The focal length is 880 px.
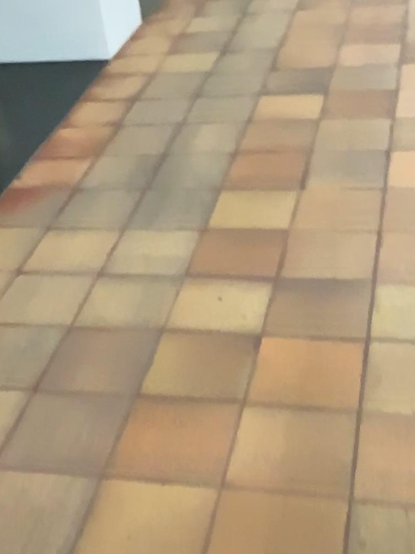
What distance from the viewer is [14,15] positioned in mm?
3898

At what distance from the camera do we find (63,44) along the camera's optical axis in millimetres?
3880

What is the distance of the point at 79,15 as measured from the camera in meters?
3.80

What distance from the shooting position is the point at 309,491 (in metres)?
1.71

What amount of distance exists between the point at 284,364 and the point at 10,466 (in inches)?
25.7

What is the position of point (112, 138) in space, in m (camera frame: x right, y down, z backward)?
(-0.34, -0.50, -3.21)

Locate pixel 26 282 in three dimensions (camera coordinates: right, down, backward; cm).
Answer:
(-50, 1, -245)

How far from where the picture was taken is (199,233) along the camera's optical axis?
2574 millimetres

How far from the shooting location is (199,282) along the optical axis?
2.35 metres

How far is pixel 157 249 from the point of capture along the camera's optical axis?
99.3 inches

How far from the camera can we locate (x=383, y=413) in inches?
73.5

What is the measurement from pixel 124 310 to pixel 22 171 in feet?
3.27

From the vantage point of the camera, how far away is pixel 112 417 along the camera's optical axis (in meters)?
1.94

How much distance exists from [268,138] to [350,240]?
29.2 inches

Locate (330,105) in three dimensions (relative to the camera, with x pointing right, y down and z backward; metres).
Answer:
(0.44, -0.62, -3.23)
